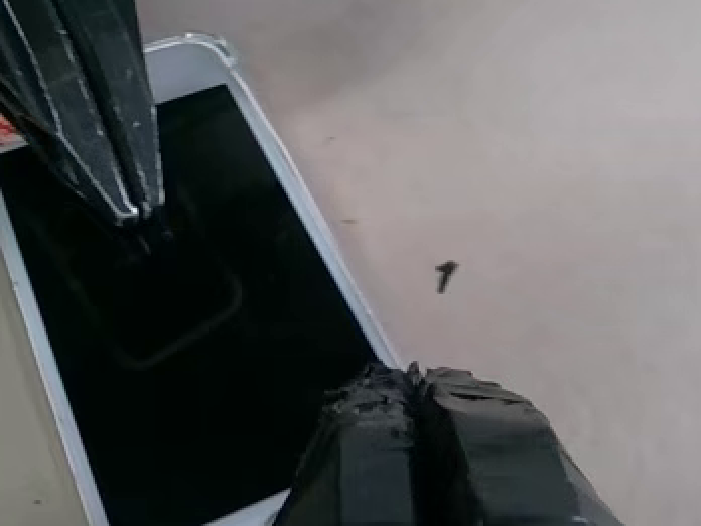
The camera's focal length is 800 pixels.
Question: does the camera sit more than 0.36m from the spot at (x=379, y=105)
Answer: No.

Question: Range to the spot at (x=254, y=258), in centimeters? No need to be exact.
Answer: 16cm.

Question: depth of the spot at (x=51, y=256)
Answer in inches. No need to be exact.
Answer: 6in.

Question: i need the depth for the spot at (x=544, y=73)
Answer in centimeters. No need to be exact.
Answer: 19cm.

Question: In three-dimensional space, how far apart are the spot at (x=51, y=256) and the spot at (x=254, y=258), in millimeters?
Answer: 39mm.

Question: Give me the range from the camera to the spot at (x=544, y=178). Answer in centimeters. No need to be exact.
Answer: 18cm.

